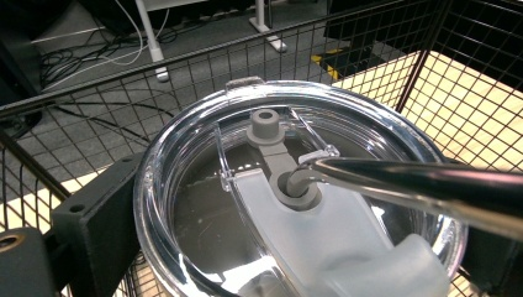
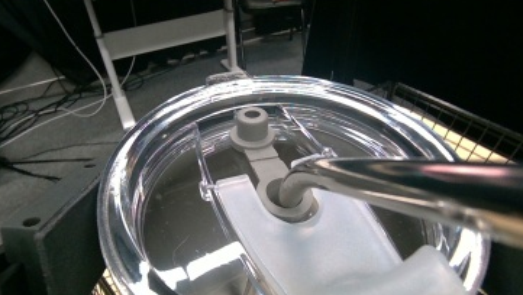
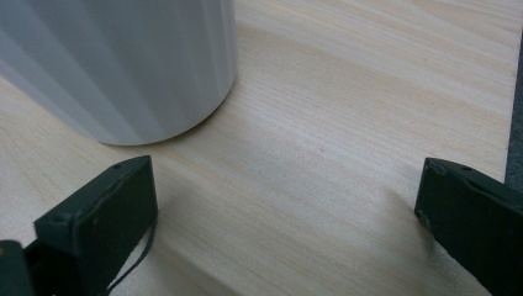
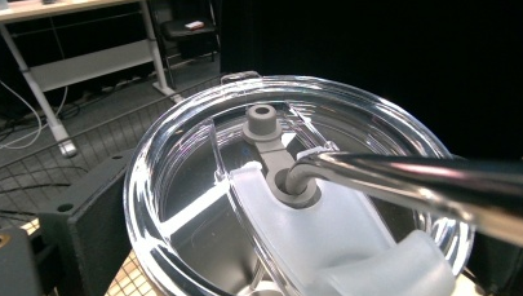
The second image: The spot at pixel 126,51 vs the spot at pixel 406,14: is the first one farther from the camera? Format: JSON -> {"answer": true}
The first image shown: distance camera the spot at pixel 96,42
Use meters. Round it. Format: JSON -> {"answer_m": 1.8}
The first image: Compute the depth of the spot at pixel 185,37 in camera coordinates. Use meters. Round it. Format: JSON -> {"answer_m": 1.8}
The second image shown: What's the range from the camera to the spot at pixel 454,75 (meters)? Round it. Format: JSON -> {"answer_m": 1.0}
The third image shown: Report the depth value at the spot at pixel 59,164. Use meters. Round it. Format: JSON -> {"answer_m": 0.1}
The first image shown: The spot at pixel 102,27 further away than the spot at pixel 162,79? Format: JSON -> {"answer": true}
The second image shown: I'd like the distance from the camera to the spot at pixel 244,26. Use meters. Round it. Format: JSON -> {"answer_m": 2.3}
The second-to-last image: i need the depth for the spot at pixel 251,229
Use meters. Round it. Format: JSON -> {"answer_m": 0.1}
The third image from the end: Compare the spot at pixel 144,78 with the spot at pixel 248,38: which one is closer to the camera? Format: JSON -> {"answer": "spot at pixel 144,78"}
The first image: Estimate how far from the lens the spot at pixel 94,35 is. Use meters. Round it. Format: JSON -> {"answer_m": 1.8}
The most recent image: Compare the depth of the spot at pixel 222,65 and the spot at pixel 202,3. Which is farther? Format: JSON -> {"answer": "spot at pixel 202,3"}
